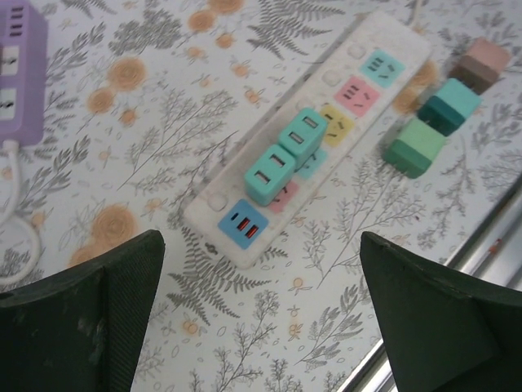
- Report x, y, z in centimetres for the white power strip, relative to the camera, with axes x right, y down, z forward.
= 10.0, -11.4, 31.7
